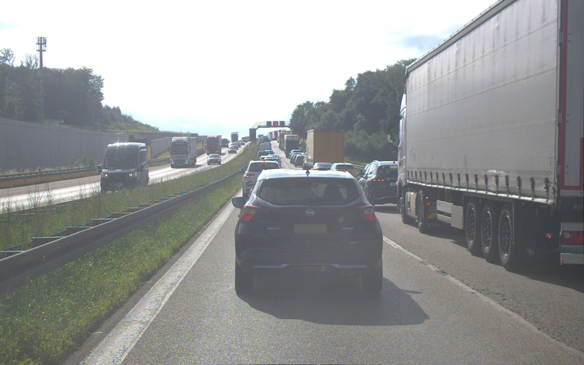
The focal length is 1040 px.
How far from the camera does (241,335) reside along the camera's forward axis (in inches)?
370

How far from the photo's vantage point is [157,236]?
57.1 feet

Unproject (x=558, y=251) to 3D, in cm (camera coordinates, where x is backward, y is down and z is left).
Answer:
(-1467, 102, -378)

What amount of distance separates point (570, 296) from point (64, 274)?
5.86m

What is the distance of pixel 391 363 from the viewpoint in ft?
26.4

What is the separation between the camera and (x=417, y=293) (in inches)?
495

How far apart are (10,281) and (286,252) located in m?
3.70

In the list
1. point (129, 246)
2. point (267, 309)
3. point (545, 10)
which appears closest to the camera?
point (267, 309)

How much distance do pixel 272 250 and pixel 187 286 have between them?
6.06 feet

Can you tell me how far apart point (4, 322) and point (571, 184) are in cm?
697

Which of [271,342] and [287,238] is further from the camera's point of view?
[287,238]

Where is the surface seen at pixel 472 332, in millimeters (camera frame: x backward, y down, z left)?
(-9517, 1398, -1668)

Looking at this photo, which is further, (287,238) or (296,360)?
(287,238)

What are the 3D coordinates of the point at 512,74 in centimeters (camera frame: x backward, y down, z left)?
(-1519, -152, -324)

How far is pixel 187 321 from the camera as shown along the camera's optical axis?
33.4 feet

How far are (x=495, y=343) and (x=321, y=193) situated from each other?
11.1 ft

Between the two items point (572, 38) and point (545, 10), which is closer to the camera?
point (572, 38)

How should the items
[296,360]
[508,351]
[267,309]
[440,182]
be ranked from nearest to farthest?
[296,360] < [508,351] < [267,309] < [440,182]

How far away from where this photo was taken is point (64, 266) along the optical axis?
10754 mm

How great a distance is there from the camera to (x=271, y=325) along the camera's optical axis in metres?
10.0

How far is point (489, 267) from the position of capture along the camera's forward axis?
52.3 feet

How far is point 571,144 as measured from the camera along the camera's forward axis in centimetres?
1212

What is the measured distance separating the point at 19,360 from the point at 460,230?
1537 cm
